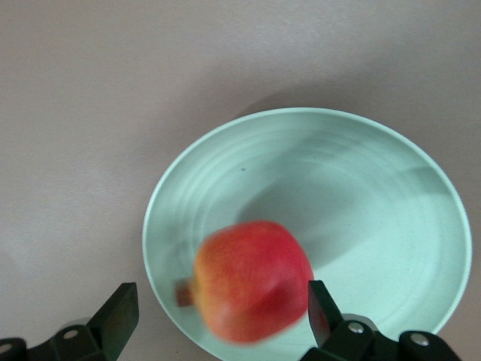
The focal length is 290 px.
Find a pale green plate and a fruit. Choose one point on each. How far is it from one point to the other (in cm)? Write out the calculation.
Pale green plate: pixel (374, 213), depth ≈ 21.4 cm
Fruit: pixel (246, 289), depth ≈ 16.6 cm
Offset across the image ≈ 10.3 cm
Depth offset = 21.4 - 16.6 = 4.8 cm
Distance = sqrt(offset across the image^2 + depth offset^2) = sqrt(10.3^2 + 4.8^2) = 11.4 cm
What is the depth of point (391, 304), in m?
0.230
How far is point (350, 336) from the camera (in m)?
0.100
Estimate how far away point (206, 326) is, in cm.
18.1
